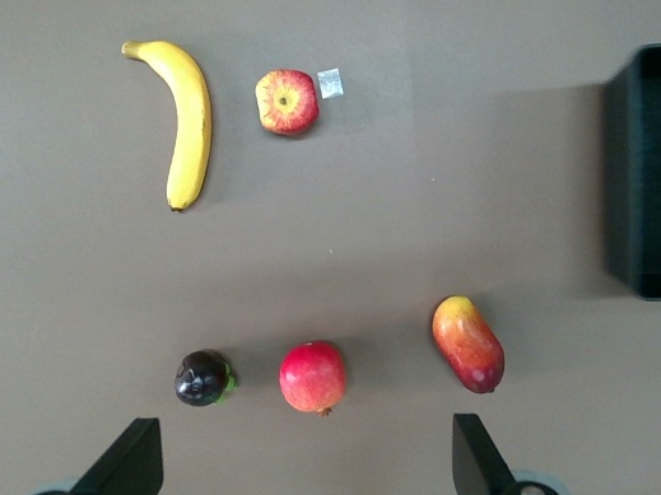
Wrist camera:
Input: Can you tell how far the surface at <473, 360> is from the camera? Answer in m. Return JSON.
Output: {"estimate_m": 0.552}
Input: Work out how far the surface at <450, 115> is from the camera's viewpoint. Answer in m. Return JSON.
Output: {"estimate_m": 0.558}
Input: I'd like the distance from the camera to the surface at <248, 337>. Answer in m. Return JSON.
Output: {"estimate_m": 0.608}
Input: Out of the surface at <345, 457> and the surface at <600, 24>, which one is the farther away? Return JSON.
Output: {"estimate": "surface at <345, 457>"}
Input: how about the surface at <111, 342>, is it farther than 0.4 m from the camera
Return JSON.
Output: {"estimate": true}
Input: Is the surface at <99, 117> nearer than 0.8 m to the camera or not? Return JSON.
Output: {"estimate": true}
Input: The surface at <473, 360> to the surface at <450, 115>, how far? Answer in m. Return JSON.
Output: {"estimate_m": 0.280}
